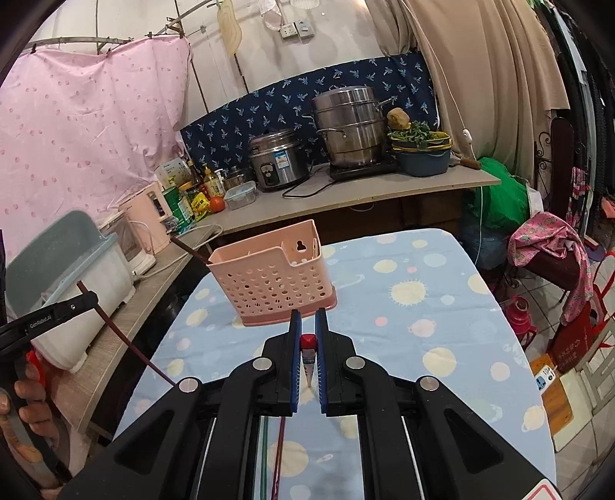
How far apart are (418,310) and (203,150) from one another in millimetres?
1427

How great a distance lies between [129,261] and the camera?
0.64 meters

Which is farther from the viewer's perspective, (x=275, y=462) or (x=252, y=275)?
(x=252, y=275)

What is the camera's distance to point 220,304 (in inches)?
20.52

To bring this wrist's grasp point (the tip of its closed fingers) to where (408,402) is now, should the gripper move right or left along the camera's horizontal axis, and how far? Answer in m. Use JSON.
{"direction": "right", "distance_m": 0.028}

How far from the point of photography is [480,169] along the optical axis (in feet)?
2.35

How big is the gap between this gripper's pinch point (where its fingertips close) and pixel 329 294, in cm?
28.1

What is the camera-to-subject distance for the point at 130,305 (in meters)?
0.51

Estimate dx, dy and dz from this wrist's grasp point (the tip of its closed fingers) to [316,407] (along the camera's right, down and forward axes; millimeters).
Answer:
(8, 156, 137)

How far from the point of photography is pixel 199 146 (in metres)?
1.23

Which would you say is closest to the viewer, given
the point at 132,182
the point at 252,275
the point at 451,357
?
the point at 451,357

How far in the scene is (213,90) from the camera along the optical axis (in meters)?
1.10

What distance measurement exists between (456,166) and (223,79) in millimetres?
1350

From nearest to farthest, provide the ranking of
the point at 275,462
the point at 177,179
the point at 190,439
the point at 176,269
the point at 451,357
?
the point at 190,439, the point at 275,462, the point at 451,357, the point at 176,269, the point at 177,179

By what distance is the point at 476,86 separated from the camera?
2.327 feet

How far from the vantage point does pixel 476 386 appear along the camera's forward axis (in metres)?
0.21

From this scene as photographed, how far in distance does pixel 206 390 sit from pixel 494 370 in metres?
0.33

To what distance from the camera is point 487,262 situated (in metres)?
0.92

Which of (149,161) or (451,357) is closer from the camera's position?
(451,357)

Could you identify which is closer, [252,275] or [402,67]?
[252,275]

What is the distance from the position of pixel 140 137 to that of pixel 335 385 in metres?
1.36

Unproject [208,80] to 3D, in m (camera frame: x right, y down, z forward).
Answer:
(-0.615, -1.090, 1.062)

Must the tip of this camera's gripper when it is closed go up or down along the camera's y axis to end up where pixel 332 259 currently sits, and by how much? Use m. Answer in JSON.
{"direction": "up", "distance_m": 0.034}

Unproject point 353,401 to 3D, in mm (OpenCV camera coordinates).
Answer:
(13, 42, 60)

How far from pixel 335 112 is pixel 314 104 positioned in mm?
113

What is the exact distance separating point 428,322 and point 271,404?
0.33m

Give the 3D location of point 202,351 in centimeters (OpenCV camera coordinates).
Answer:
(-20.6, 18.1, 40.4)
